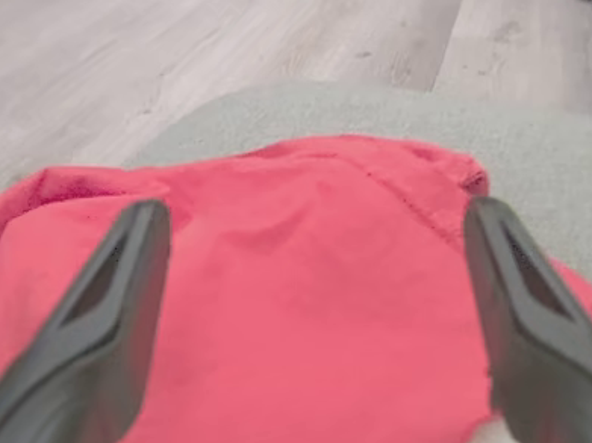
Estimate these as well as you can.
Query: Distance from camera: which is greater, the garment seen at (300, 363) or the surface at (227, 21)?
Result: surface at (227, 21)
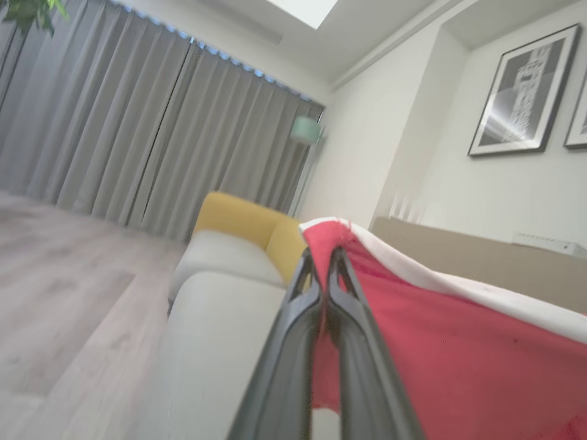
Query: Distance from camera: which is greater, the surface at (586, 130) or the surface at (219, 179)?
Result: surface at (219, 179)
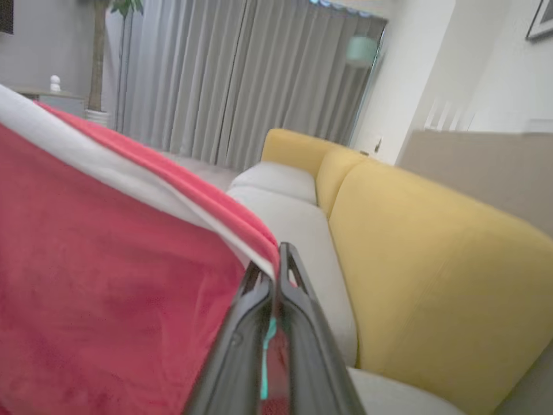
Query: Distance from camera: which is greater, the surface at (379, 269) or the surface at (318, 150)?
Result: surface at (318, 150)
